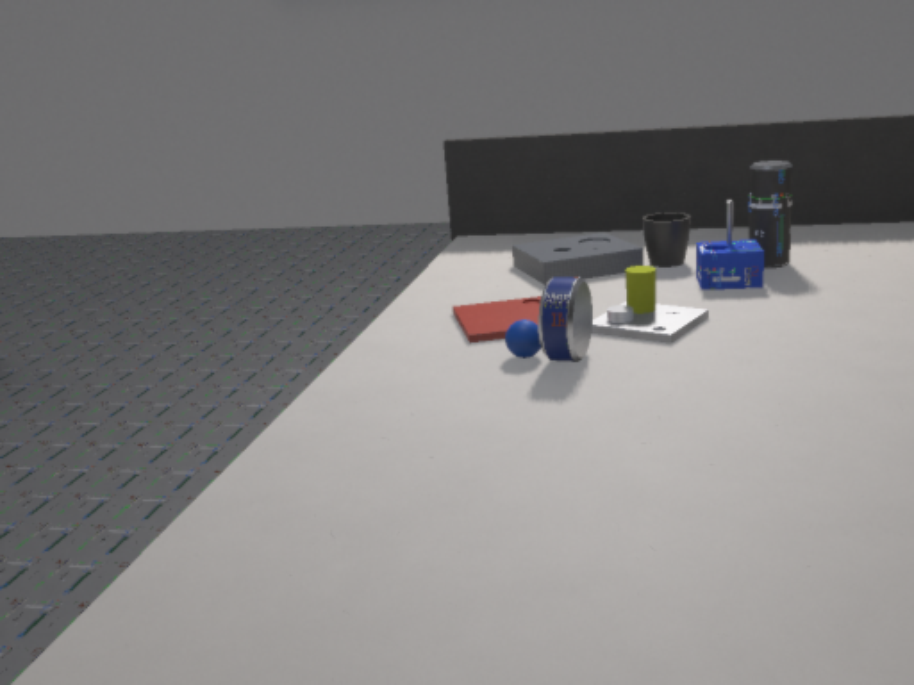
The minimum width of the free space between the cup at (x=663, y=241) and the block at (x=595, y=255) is 14 millimetres.
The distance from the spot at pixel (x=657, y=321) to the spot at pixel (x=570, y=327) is 161 millimetres.
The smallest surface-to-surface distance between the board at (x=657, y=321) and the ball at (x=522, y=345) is 80 millimetres.
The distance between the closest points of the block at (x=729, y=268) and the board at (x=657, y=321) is 106 millimetres.
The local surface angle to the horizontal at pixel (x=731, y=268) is 90 degrees.
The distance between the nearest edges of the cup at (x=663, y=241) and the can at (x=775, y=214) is 76 millimetres.
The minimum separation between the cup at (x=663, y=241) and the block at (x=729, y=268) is 56 millimetres.
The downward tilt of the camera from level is 18 degrees.
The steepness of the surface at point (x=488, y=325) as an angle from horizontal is 2 degrees.
